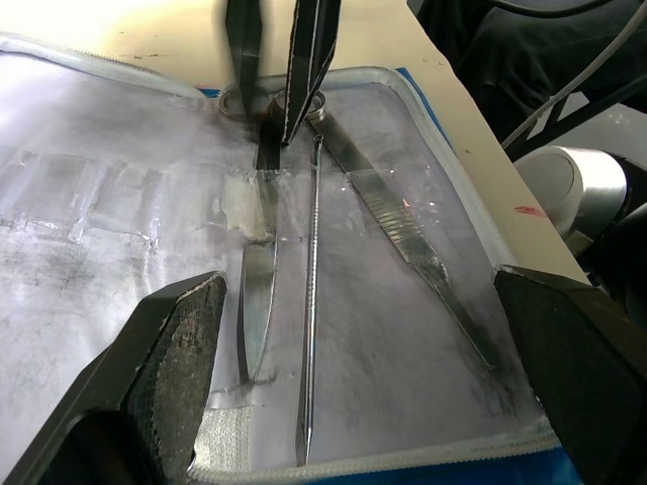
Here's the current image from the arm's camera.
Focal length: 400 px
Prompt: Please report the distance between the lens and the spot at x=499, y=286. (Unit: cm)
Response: 9.8 cm.

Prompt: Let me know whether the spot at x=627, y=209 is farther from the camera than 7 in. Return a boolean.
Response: True

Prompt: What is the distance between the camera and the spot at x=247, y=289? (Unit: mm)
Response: 104 mm.

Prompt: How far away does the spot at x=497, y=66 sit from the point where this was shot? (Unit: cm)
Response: 72.7 cm.

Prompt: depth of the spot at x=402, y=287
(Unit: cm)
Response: 10.7 cm.

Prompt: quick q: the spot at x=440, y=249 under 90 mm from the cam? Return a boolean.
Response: False

